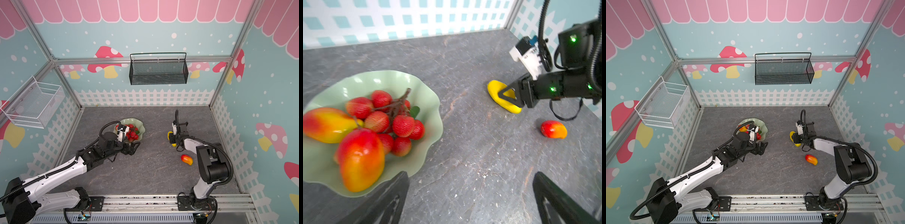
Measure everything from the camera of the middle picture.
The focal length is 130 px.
how much further forward from the fingertips to the berries at x=397, y=120 136 millimetres
How much do the fingers need to go left or right to get in line with the berries at x=397, y=120? 131 millimetres left
